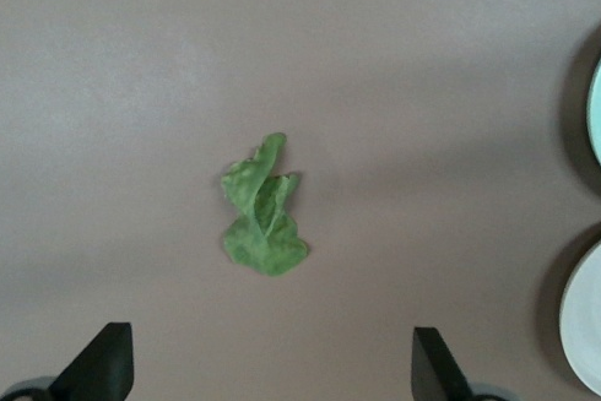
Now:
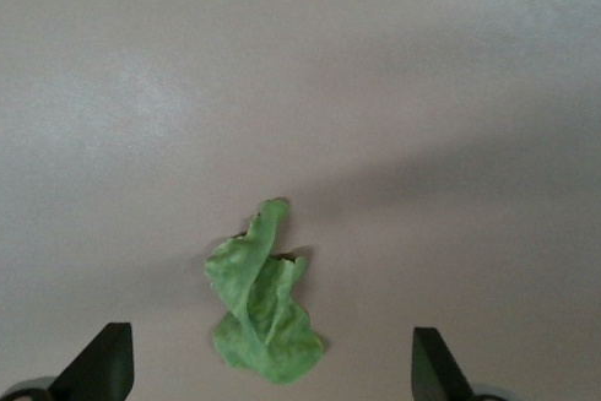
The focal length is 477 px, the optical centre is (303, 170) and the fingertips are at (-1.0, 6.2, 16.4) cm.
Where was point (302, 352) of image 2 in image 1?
[291, 249]
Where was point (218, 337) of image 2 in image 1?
[229, 237]
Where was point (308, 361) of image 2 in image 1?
[296, 256]
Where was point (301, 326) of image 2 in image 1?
[290, 232]
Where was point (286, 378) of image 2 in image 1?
[278, 269]
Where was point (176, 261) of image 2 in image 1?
[198, 178]
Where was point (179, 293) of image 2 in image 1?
[200, 203]
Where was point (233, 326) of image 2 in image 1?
[241, 226]
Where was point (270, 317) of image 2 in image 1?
[269, 217]
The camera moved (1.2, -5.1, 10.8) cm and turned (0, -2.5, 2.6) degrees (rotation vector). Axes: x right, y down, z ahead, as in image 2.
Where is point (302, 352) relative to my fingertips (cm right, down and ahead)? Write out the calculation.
In image 1: (291, 249)
Lens distortion: small
Corrected for the turn = (291, 249) rotated by (0, 2.5, -2.6) degrees = (315, 249)
Parallax in y = 249 - 352 = -103 px
Pixels from centre = 249 - 170 = 79 px
Depth = (focal length * move down - pixels from centre * move ahead) / parallax = (477 * (-5.1) - 79 * 10.8) / (-103) = (-2432.7 - 853.2) / (-103) = -3285.9 / (-103) = 31.9 cm
Right of the camera = (x - centre x) * depth / focal length = (302 - 303) * 31.9 / 477 = -0.1 cm
Down from the camera = (y - centre y) * depth / focal length = (352 - 170) * 31.9 / 477 = 12.2 cm
From the fingertips = (right, down, depth) - fingertips = (-0.1, 12.2, 31.9) - (-1.0, 6.2, 16.4) = (0.9, 6.0, 15.5) cm
Between the fingers? no
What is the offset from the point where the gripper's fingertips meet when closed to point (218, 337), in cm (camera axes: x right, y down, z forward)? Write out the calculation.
In image 1: (229, 237)
Lens distortion: small
Corrected for the turn = (229, 237) rotated by (0, 2.5, -2.6) degrees = (253, 239)
Parallax in y = 239 - 337 = -98 px
Pixels from centre = 239 - 170 = 69 px
Depth = (focal length * move down - pixels from centre * move ahead) / parallax = (477 * (-5.1) - 69 * 10.8) / (-98) = (-2432.7 - 745.2) / (-98) = -3177.9 / (-98) = 32.4 cm
Right of the camera = (x - centre x) * depth / focal length = (218 - 303) * 32.4 / 477 = -5.8 cm
Down from the camera = (y - centre y) * depth / focal length = (337 - 170) * 32.4 / 477 = 11.3 cm
From the fingertips = (right, down, depth) - fingertips = (-5.8, 11.3, 32.4) - (-1.0, 6.2, 16.4) = (-4.8, 5.1, 16.0) cm
Between the fingers? no
